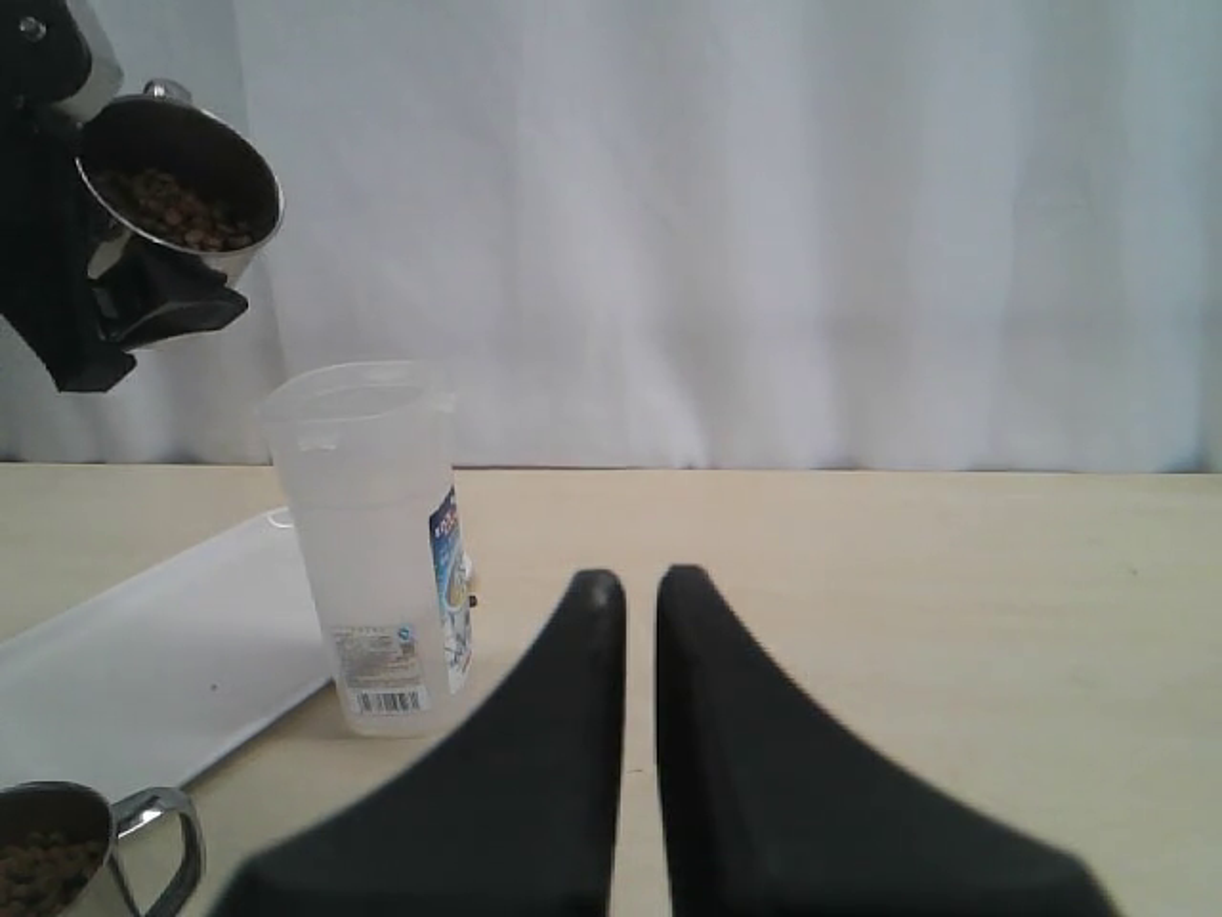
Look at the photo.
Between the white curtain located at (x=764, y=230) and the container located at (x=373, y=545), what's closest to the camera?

container

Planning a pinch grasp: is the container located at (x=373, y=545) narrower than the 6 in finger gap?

yes

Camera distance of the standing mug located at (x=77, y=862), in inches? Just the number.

12.7

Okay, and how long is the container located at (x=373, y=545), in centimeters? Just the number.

17.6

